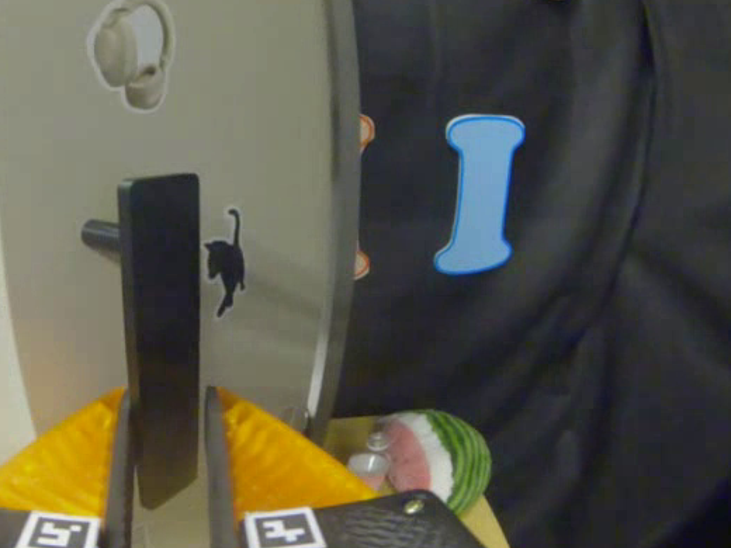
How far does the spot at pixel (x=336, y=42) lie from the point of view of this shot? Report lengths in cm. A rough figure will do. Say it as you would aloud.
Twenty-six centimetres

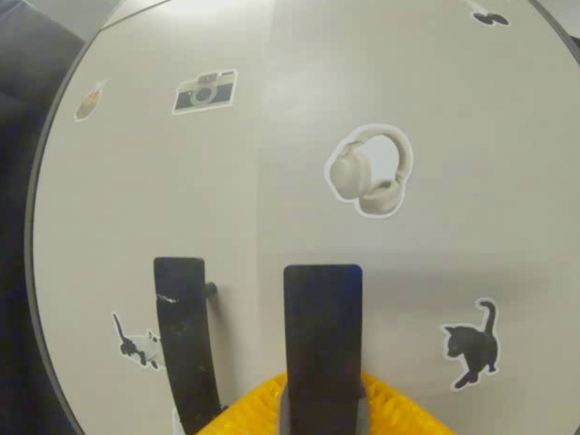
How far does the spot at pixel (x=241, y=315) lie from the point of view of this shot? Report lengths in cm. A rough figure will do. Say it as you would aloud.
Seventeen centimetres

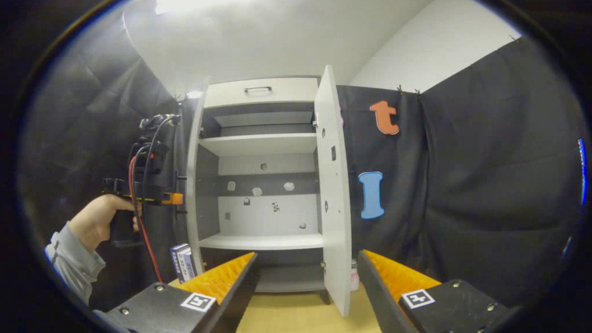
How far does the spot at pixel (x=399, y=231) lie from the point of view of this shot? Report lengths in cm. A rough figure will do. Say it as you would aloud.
Eighty-eight centimetres

